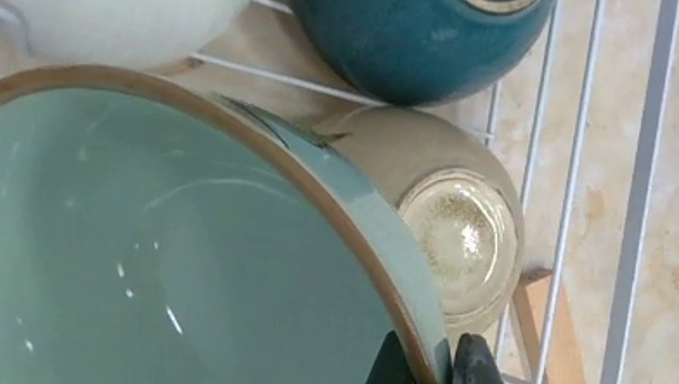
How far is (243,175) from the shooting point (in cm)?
16.6

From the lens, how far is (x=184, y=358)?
188 mm

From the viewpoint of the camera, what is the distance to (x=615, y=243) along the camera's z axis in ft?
1.405

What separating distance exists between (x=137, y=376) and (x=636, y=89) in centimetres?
35.0

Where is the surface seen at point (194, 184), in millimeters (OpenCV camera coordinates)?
(-31, -1, 172)

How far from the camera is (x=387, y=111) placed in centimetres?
31.7

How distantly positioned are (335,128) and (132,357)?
0.503 ft

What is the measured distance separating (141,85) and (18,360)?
85mm

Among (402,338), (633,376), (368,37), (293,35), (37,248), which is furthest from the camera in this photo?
(633,376)

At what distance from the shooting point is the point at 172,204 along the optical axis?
0.578 ft

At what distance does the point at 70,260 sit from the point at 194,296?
0.095ft

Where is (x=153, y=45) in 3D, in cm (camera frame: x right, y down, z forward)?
(-5.8, -4.6, 25.4)

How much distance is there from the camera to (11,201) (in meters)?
0.171

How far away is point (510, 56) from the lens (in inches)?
12.36

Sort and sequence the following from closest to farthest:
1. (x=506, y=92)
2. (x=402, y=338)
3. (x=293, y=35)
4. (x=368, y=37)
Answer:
(x=402, y=338)
(x=368, y=37)
(x=293, y=35)
(x=506, y=92)

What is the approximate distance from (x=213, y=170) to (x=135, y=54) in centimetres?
10.3

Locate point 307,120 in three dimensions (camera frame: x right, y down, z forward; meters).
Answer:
(-0.014, -0.033, 0.356)

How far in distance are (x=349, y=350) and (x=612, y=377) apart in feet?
0.538

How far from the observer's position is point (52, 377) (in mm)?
182

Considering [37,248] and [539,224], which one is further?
[539,224]

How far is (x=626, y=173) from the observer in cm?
43.0

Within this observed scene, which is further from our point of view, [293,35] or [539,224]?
[539,224]

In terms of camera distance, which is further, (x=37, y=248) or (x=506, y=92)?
(x=506, y=92)
